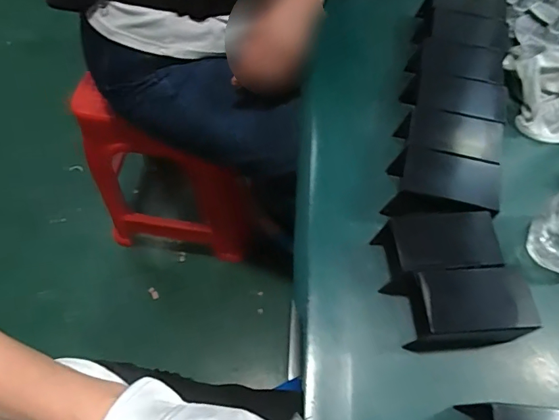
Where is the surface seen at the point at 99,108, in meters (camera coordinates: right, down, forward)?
(-0.347, -0.195, 0.857)

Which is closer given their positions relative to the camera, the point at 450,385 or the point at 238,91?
the point at 450,385

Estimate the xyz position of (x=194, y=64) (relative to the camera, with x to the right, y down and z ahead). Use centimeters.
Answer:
(-13.2, -22.4, 68.7)

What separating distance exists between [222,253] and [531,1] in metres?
0.895

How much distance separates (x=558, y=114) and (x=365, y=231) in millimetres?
280

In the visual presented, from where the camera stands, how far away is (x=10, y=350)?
1.102ft

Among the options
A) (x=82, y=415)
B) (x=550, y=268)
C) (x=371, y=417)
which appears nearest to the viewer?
(x=82, y=415)

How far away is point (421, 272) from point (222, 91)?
422 mm

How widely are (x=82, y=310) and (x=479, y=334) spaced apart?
1.076 m

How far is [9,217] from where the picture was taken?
1274 millimetres

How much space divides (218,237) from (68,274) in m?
0.422

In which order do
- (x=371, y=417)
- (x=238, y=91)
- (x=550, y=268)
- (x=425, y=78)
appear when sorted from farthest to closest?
1. (x=238, y=91)
2. (x=425, y=78)
3. (x=550, y=268)
4. (x=371, y=417)

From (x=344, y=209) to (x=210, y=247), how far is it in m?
0.796

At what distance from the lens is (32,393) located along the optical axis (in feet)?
1.023

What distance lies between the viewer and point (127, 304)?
1.194 metres

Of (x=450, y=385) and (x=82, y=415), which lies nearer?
(x=82, y=415)

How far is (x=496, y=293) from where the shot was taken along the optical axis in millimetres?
383

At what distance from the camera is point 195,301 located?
3.939 ft

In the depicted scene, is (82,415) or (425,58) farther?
(425,58)

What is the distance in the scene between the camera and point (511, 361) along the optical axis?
41.4 centimetres

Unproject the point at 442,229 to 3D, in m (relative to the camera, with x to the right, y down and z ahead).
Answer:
(0.152, 0.018, 0.414)

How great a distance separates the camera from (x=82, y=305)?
119.0cm

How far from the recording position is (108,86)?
0.705 meters
